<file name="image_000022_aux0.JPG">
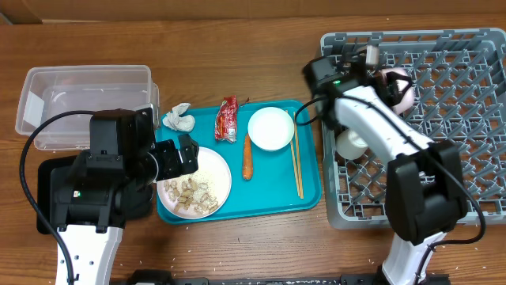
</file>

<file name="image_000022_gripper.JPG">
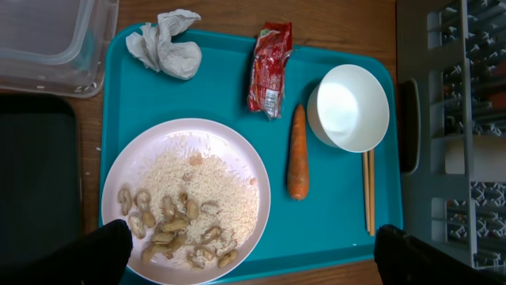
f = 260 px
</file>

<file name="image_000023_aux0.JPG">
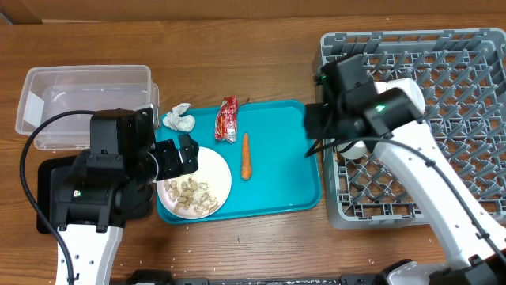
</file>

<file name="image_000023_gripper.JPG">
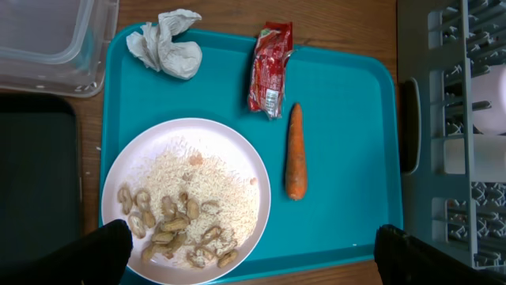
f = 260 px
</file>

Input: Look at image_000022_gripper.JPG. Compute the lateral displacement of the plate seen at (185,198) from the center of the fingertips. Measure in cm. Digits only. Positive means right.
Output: -7.7
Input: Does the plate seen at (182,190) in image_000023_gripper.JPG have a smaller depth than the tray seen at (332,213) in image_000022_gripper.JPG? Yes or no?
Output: Yes
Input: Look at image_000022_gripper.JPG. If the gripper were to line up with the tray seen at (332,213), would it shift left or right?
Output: right
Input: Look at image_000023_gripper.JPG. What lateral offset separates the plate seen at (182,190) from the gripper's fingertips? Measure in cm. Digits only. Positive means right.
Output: -8.1
